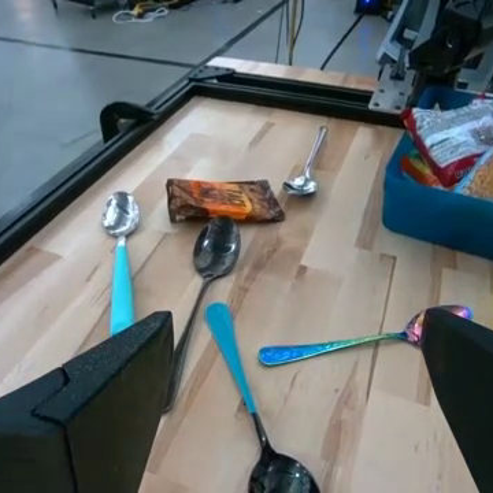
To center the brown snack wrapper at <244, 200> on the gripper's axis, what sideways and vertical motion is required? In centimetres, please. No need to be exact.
left by 3 cm, down by 6 cm
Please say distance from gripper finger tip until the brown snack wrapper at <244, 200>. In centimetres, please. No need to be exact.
~39 cm
